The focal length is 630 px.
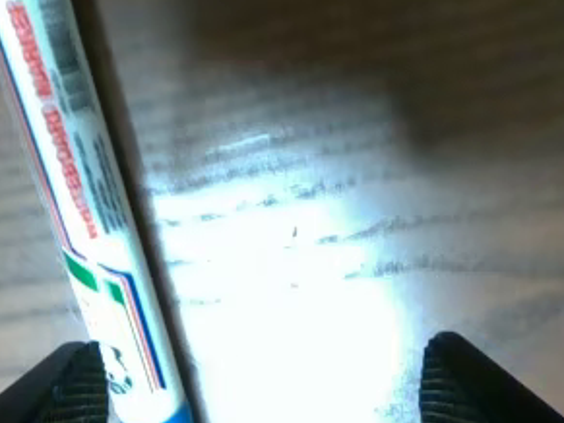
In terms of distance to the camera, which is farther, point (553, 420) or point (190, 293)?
point (190, 293)

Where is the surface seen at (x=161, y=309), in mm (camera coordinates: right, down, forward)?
(-27, 21, 141)

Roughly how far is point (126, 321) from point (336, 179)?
5.0cm

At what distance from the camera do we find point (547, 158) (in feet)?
0.407

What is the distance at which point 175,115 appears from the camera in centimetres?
12.3

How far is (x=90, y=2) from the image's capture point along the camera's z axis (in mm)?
114

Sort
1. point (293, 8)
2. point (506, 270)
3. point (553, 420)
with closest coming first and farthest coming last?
point (553, 420) → point (293, 8) → point (506, 270)

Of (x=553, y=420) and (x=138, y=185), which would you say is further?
(x=138, y=185)

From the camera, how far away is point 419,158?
125 mm

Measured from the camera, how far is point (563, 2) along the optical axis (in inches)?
4.41

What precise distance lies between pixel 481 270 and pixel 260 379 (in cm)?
5.5

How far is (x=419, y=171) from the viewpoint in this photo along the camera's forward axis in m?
0.126

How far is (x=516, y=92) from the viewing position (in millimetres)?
119

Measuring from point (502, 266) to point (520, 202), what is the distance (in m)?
0.015

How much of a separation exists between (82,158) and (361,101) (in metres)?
0.053

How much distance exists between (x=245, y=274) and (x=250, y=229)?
0.011m

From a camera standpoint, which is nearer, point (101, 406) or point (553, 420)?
point (553, 420)

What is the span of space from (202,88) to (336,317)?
0.058 metres

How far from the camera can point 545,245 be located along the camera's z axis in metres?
0.132

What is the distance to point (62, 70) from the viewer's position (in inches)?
4.18

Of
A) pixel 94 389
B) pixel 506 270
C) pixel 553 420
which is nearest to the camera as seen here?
pixel 553 420

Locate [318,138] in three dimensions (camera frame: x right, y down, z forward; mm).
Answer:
(7, -14, 124)

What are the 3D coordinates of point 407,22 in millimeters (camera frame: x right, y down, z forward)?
(23, -35, 114)
